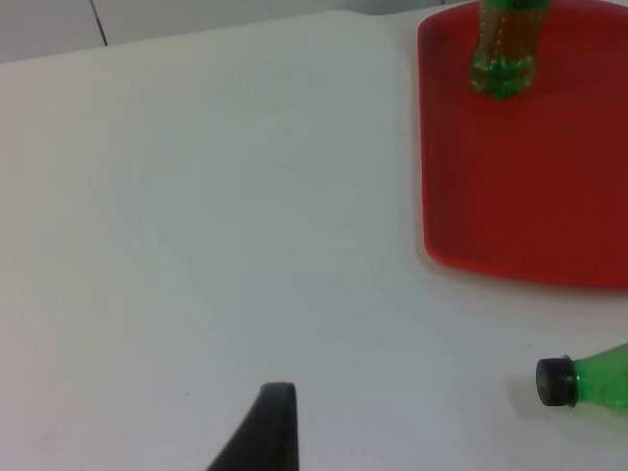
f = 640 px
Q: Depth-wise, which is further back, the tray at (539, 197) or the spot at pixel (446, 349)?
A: the tray at (539, 197)
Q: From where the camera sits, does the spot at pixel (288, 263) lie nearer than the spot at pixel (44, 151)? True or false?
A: true
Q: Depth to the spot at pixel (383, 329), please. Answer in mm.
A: 463 mm
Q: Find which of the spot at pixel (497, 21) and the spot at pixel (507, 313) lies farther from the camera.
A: the spot at pixel (497, 21)
